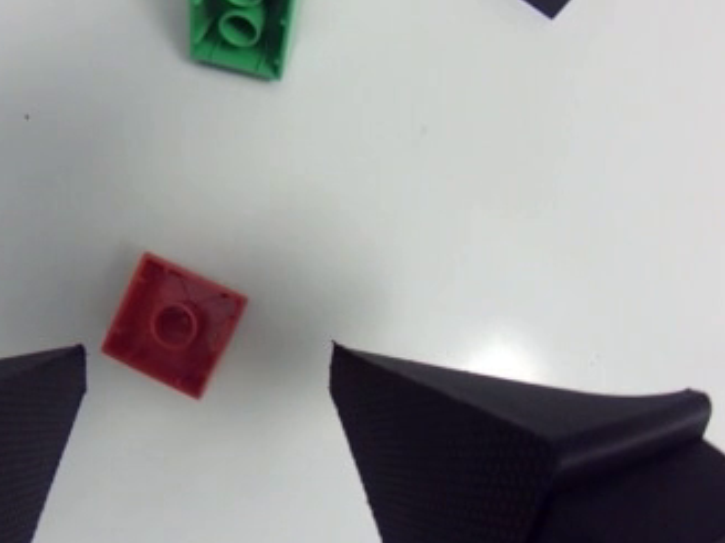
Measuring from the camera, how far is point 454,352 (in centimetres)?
16.5

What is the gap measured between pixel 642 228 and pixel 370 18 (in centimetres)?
13.3

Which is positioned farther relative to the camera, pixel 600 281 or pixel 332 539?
pixel 600 281

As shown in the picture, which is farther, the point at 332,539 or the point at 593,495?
the point at 332,539

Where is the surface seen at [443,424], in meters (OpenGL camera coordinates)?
(0.013, -0.022, -0.071)

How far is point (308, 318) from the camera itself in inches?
6.17

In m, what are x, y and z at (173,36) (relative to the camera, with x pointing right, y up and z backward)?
(-0.062, 0.083, -0.153)

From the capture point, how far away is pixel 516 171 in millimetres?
172

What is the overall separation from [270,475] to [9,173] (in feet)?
0.453

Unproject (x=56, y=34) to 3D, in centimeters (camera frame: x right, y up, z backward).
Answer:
(-10.8, 8.9, -14.5)

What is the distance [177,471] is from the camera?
14.8 cm

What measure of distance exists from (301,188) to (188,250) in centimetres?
4.1

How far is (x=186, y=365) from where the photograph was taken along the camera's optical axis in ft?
0.427

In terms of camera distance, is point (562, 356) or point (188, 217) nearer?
point (188, 217)

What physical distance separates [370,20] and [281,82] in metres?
0.041

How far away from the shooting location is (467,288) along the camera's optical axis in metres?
0.166

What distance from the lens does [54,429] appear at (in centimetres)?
8.1

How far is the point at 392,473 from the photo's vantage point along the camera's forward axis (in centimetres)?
8.5

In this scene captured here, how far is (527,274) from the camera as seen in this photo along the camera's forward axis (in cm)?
17.0

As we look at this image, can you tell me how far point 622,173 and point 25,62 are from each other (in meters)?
0.234

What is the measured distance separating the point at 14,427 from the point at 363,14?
0.166m
